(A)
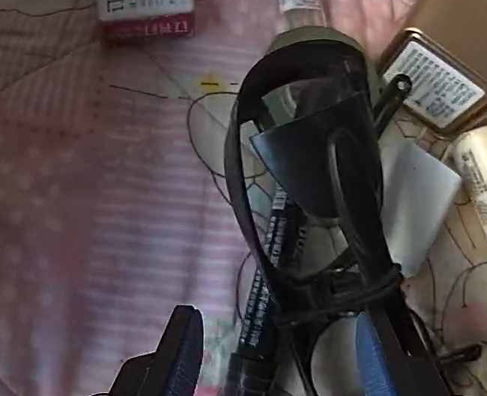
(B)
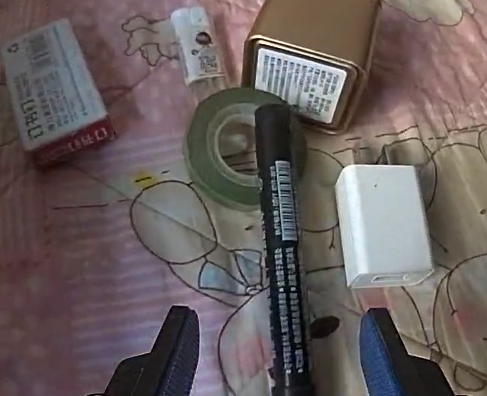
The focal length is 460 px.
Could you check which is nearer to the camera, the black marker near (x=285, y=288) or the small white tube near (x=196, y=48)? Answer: black marker
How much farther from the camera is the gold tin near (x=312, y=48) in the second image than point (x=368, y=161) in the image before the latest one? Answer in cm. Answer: 4.1
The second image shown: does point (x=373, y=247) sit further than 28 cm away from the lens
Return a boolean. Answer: False
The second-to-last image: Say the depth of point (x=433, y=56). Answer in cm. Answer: 15.0
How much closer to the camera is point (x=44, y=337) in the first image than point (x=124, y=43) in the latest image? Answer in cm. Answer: 7.3
